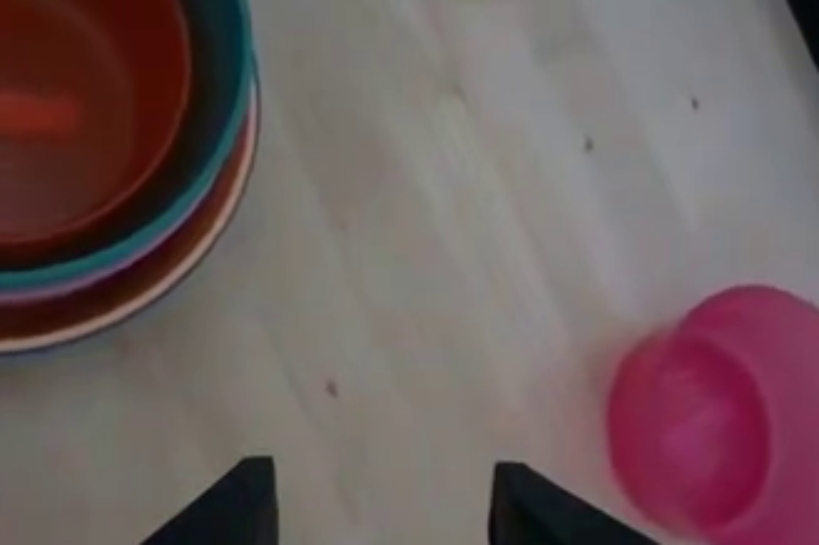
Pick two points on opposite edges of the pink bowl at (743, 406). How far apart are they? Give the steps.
Actual size ≈ 11.6 cm
Edges: (699, 539), (805, 303)
Size in the image = sqrt((805 - 699)^2 + (539 - 303)^2) = 259 px
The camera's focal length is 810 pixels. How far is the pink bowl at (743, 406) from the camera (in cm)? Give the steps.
Distance = focal length * actual size / size in the image = 810 * 11.6 / 259 = 36.3 cm
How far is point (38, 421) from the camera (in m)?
0.298
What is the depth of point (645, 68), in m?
0.404
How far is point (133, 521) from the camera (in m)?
0.303
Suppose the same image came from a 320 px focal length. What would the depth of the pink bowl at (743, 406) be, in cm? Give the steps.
Distance = focal length * actual size / size in the image = 320 * 11.6 / 259 = 14.3 cm
